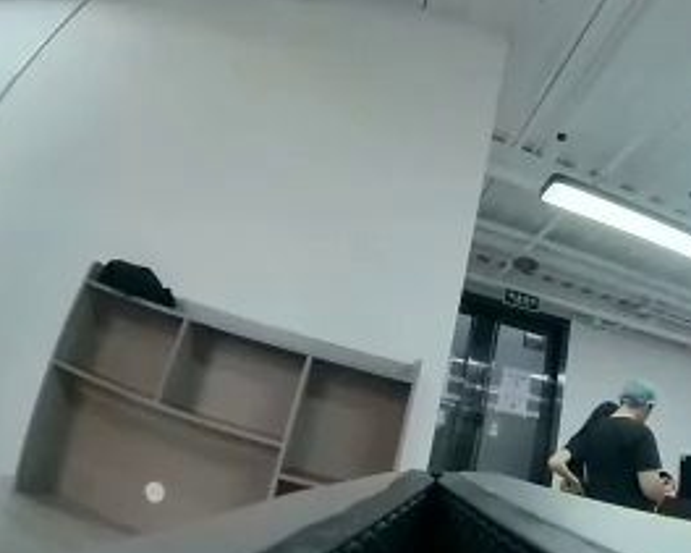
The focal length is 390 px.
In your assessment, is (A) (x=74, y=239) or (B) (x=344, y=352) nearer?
(B) (x=344, y=352)

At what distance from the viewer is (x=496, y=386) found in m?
3.629

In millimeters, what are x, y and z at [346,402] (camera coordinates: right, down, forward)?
(-3, 326, 1006)

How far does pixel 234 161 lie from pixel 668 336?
175.80 inches

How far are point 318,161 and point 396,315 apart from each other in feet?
1.840

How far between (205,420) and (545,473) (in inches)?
142.12

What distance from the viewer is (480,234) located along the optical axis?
290.9 centimetres

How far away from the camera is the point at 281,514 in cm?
8.2

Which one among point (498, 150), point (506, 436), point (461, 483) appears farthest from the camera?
point (506, 436)

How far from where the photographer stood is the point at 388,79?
1407 millimetres

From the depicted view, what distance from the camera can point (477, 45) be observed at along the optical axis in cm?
151.9

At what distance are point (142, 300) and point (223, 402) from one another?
0.323 meters

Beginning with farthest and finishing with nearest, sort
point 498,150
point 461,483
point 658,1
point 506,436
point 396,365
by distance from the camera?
point 506,436, point 498,150, point 658,1, point 396,365, point 461,483

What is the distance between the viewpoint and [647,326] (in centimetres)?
336.6

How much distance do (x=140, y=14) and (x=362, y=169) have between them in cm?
130.7

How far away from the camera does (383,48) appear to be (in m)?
1.471

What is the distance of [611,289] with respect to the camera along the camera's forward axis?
331.6 cm

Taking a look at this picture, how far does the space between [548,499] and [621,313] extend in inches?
172.89

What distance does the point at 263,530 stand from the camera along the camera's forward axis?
2.92 inches

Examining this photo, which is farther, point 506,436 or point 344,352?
point 506,436

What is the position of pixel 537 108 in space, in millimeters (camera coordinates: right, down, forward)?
(1012, -925, 1865)

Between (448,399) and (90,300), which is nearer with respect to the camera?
(90,300)

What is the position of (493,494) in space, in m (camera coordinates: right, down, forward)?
(0.036, 0.057, 0.089)
